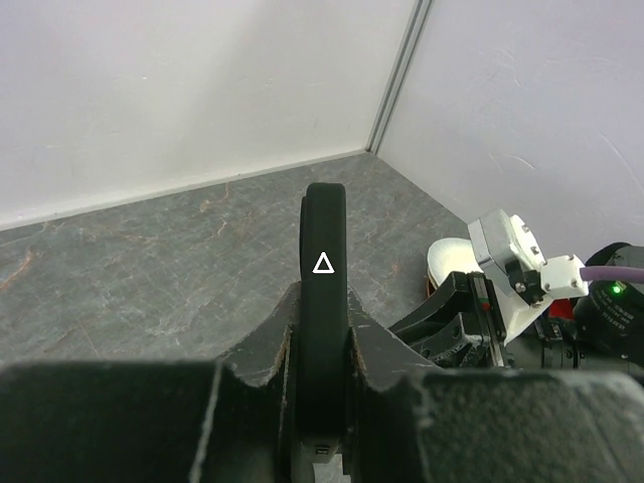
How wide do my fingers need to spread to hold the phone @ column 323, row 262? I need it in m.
0.012 m
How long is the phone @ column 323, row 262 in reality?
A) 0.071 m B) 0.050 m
A)
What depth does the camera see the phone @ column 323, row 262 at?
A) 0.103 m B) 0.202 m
A)
